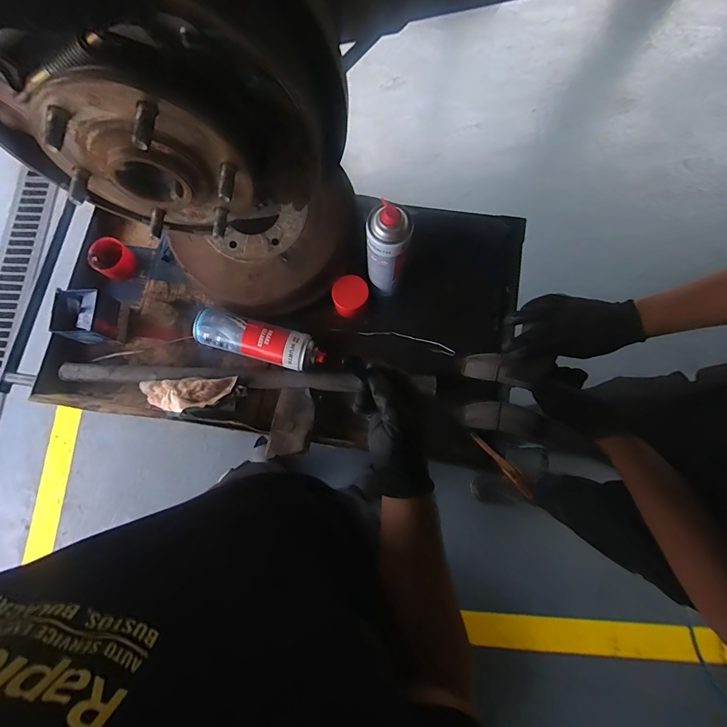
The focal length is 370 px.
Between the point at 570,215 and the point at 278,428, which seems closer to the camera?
the point at 278,428

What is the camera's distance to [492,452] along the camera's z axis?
59.2 centimetres

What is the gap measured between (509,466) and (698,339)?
1.819 ft

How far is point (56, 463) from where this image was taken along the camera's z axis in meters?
1.47

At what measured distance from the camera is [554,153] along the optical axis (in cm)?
176.6

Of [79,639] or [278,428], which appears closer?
[79,639]

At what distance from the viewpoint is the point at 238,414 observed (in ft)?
2.14

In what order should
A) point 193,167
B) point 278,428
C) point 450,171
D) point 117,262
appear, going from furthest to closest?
point 450,171
point 117,262
point 278,428
point 193,167

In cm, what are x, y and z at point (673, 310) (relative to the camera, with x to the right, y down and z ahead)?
(43.1, -7.4, 51.9)

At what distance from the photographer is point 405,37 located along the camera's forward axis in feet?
6.53

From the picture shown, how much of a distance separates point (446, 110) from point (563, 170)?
0.64 metres

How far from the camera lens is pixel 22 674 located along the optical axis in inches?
6.73

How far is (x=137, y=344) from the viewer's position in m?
0.69

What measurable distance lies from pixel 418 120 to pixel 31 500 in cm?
234.6

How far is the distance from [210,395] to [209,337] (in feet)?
0.33

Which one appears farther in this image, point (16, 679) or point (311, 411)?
point (311, 411)

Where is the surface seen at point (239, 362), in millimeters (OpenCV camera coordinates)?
(-226, -2, 682)

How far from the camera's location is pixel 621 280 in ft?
4.10

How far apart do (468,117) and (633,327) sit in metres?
1.73

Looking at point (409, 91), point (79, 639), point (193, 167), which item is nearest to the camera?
point (79, 639)

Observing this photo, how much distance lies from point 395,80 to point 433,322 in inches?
71.85

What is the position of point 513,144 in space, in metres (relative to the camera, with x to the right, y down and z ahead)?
(0.707, -1.032, 1.762)

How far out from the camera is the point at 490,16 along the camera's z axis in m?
2.12
